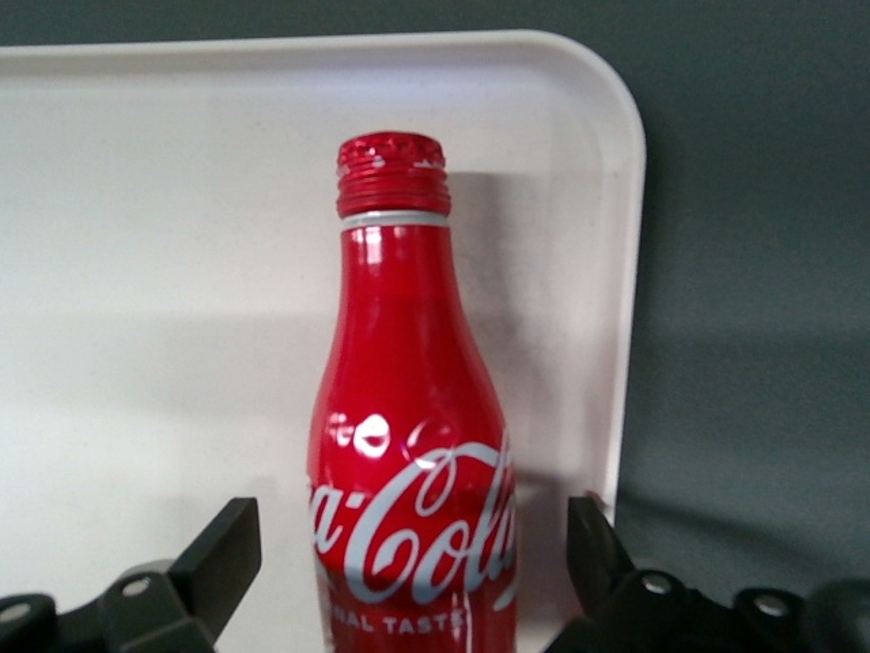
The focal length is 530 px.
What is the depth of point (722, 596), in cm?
15.8
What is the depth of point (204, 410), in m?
0.185
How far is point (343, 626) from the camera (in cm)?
12.7
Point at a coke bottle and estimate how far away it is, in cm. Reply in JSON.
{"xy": [408, 410], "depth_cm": 12.2}
